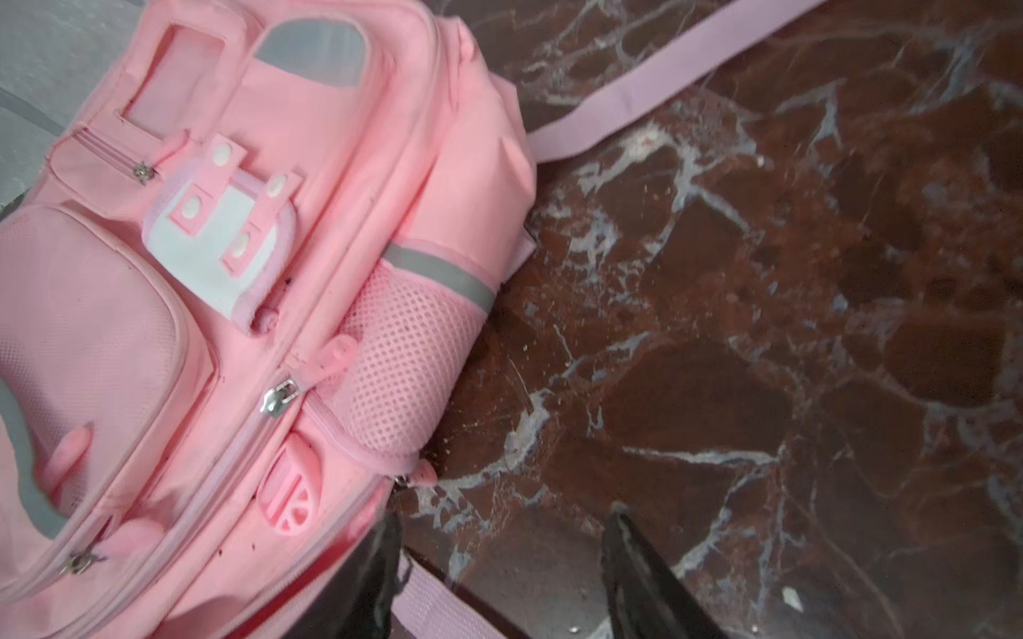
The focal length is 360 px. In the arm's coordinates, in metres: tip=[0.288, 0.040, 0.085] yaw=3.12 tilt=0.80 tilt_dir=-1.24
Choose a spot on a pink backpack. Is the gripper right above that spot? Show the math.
Pink backpack: at (264, 240)
Where the gripper would land: (559, 486)
Gap right in the picture ≈ -0.109 m
Gap up in the picture ≈ 0.097 m
Picture right, in the arm's axes = (cos(yaw), sin(yaw)) = (cos(3.12), sin(3.12)) = (-1.000, 0.022)
Picture up, in the arm's axes = (-sin(yaw), cos(yaw)) = (-0.022, -1.000)
Move = gap right * picture right + gap up * picture up = -0.109 * (-1.000, 0.022) + 0.097 * (-0.022, -1.000) = (0.107, -0.099) m
Goal = tip + move = (0.288, 0.040) + (0.107, -0.099) = (0.395, -0.059) m
Length of the move = sqrt(0.107^2 + (-0.099)^2) = 0.146 m
Lined up (within 0.02 m)? 0.146 >= 0.02, so no
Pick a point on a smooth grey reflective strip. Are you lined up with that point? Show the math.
Smooth grey reflective strip: at (424, 264)
Where the gripper would land: (559, 486)
Gap right in the picture ≈ -0.043 m
Gap up in the picture ≈ 0.086 m
Picture right, in the arm's axes = (cos(yaw), sin(yaw)) = (cos(3.12), sin(3.12)) = (-1.000, 0.022)
Picture up, in the arm's axes = (-sin(yaw), cos(yaw)) = (-0.022, -1.000)
Move = gap right * picture right + gap up * picture up = -0.043 * (-1.000, 0.022) + 0.086 * (-0.022, -1.000) = (0.041, -0.087) m
Goal = tip + move = (0.288, 0.040) + (0.041, -0.087) = (0.329, -0.047) m
Length of the move = sqrt(0.041^2 + (-0.087)^2) = 0.096 m
Lined up (within 0.02 m)? 0.096 >= 0.02, so no
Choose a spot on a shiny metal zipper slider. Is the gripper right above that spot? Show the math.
Shiny metal zipper slider: at (285, 391)
Where the gripper would land: (559, 486)
Gap right in the picture ≈ -0.104 m
Gap up in the picture ≈ 0.038 m
Picture right, in the arm's axes = (cos(yaw), sin(yaw)) = (cos(3.12), sin(3.12)) = (-1.000, 0.022)
Picture up, in the arm's axes = (-sin(yaw), cos(yaw)) = (-0.022, -1.000)
Move = gap right * picture right + gap up * picture up = -0.104 * (-1.000, 0.022) + 0.038 * (-0.022, -1.000) = (0.103, -0.040) m
Goal = tip + move = (0.288, 0.040) + (0.103, -0.040) = (0.391, 0.000) m
Length of the move = sqrt(0.103^2 + (-0.040)^2) = 0.110 m
Lined up (within 0.02 m)? 0.110 >= 0.02, so no
